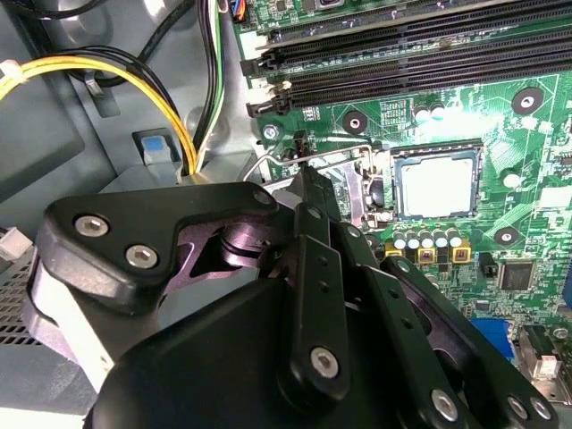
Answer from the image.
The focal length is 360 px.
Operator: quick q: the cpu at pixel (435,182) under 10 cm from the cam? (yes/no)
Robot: no
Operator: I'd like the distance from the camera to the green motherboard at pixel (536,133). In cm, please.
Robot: Looks like 16.1 cm.
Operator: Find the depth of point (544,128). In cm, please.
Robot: Close to 15.9 cm.
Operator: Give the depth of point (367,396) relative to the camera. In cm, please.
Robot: That's 7.0 cm.
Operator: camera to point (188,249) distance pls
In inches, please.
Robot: The depth is 3.9 in.
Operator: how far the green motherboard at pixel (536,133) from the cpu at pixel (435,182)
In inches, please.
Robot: Approximately 1.9 in.
